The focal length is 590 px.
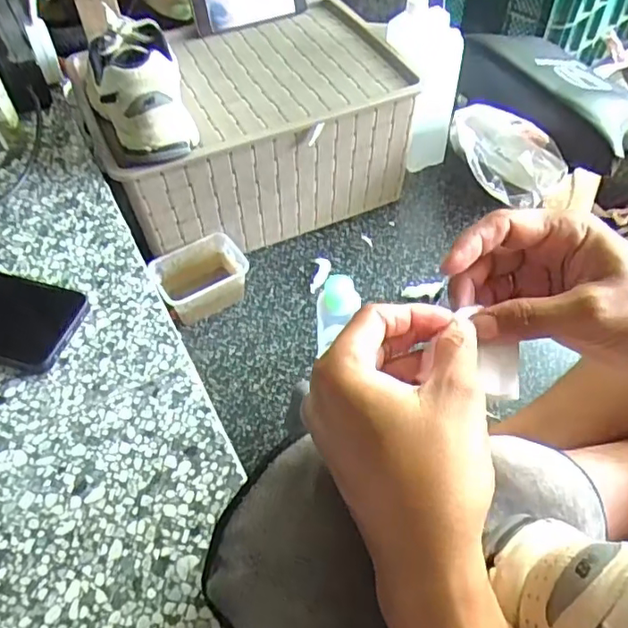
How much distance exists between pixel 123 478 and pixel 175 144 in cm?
34.5

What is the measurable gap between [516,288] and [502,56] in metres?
0.591

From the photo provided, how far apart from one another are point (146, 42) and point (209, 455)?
431mm

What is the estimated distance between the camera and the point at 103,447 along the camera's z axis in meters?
0.425

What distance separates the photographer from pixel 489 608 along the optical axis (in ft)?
0.738

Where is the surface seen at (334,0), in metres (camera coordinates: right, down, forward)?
(0.029, -0.448, 0.846)

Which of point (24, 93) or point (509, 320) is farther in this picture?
point (24, 93)

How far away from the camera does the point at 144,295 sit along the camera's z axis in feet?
1.679

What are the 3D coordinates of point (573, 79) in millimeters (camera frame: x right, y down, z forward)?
(356, -321, 815)

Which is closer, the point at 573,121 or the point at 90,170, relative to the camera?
the point at 90,170

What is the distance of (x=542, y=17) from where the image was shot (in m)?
1.297

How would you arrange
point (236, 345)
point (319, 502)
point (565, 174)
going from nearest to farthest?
1. point (319, 502)
2. point (236, 345)
3. point (565, 174)

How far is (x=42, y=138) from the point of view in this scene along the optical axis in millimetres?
656

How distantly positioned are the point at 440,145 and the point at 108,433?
2.152 ft

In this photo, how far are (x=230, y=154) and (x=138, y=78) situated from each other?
125 mm

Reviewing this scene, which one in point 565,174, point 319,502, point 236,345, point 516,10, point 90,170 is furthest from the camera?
point 516,10

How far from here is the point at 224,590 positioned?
0.984 ft

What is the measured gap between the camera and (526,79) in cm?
81.5

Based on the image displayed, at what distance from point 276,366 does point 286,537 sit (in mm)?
393

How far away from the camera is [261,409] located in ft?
2.099

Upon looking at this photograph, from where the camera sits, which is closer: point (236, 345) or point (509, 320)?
point (509, 320)

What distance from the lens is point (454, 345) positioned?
28.6 cm

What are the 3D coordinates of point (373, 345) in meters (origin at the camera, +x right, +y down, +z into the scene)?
(0.028, 0.015, 0.278)
